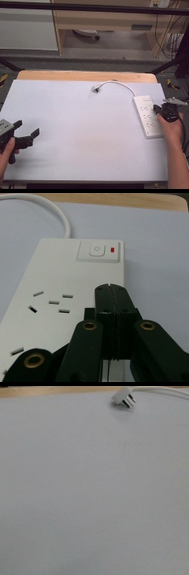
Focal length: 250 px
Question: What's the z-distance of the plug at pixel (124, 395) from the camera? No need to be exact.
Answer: 44 cm

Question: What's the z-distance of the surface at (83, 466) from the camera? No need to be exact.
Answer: 29 cm

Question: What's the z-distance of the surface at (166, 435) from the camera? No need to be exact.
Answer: 39 cm

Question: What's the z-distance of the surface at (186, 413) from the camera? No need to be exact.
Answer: 48 cm

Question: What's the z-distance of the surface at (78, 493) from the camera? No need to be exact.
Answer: 25 cm

